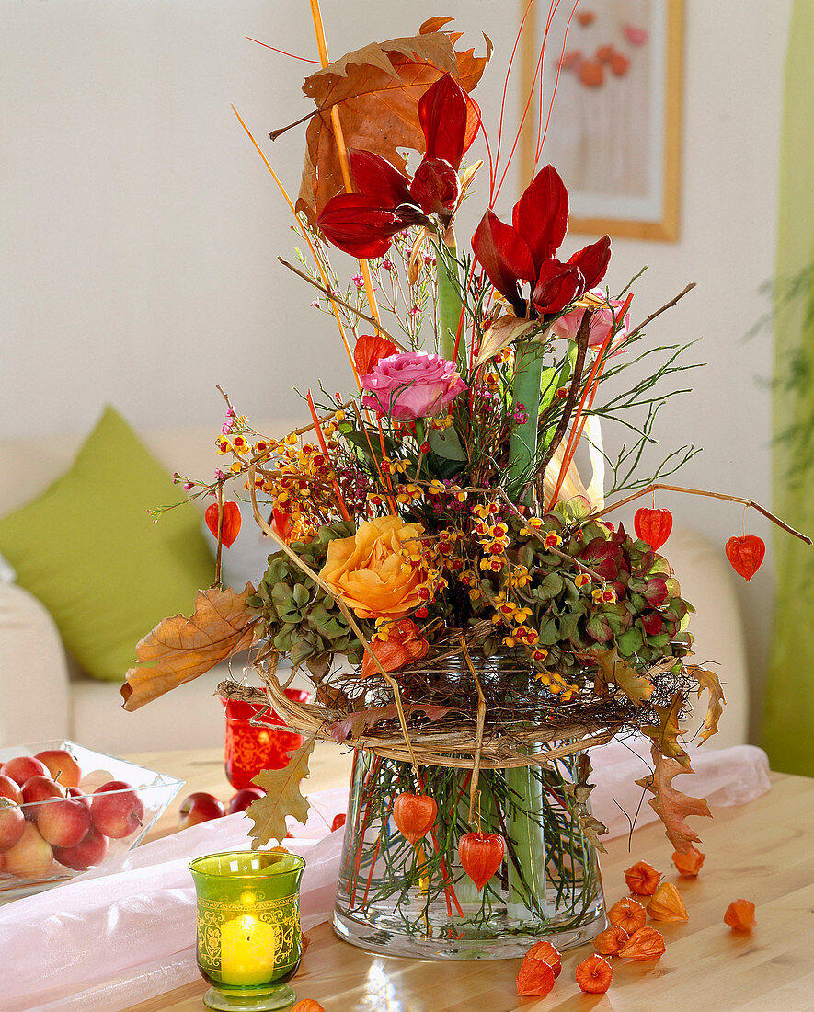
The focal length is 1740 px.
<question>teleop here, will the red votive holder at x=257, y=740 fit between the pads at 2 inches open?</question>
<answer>nope</answer>
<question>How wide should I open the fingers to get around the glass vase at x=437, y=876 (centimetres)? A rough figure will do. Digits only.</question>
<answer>19</answer>
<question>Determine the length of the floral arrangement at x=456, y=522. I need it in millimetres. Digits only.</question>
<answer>601</answer>
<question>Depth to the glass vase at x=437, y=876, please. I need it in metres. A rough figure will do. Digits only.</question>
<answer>1.17</answer>
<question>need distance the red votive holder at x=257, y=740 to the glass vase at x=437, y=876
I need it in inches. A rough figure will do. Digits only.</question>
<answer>16</answer>
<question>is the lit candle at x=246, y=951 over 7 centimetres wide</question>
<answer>nope</answer>
